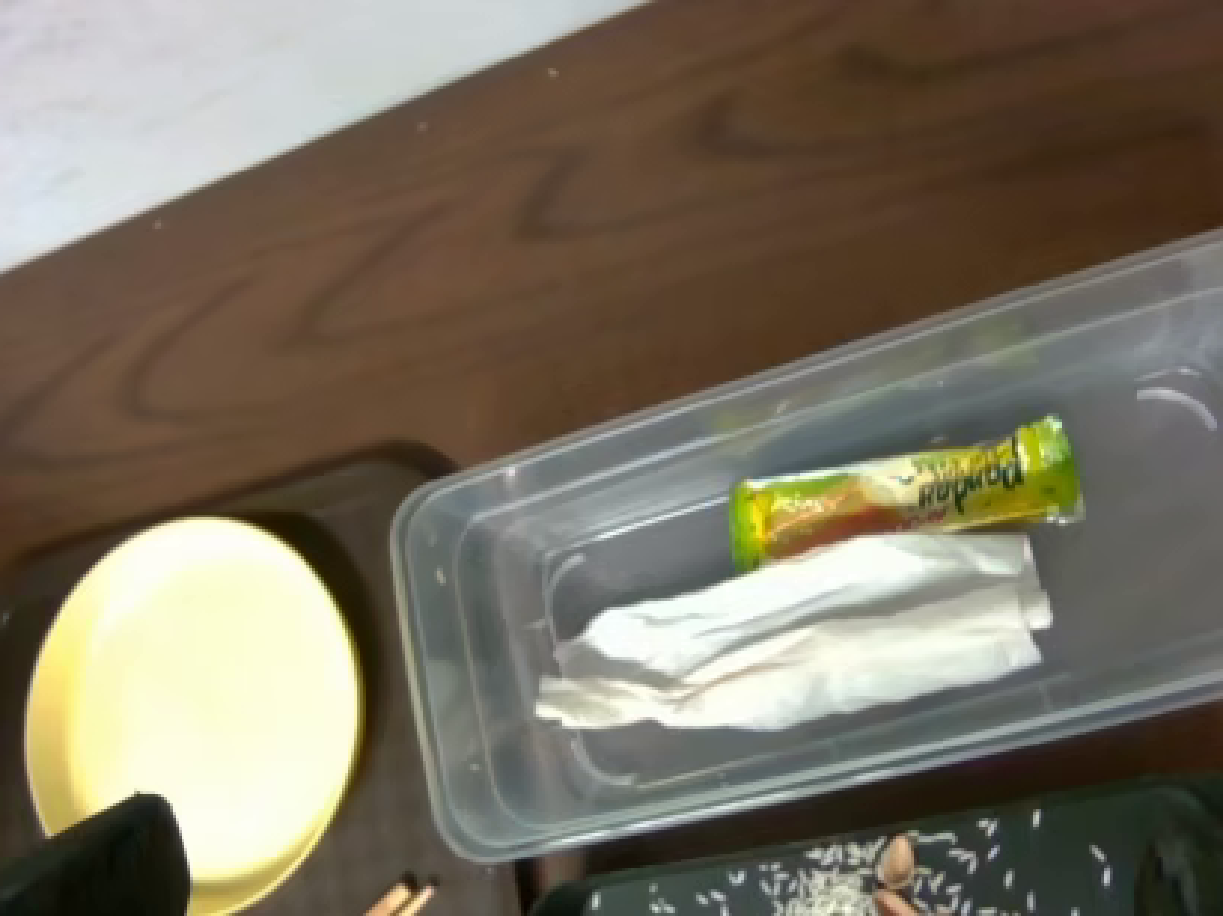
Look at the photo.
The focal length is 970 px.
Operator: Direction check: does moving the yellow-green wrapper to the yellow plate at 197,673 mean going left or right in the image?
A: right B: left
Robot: B
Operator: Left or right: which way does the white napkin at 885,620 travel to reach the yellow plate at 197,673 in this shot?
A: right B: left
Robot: B
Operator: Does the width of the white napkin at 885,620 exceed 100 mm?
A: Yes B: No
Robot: B
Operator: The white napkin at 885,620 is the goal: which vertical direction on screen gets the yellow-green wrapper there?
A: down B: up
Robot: A
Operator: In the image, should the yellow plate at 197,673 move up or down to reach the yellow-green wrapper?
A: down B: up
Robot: B
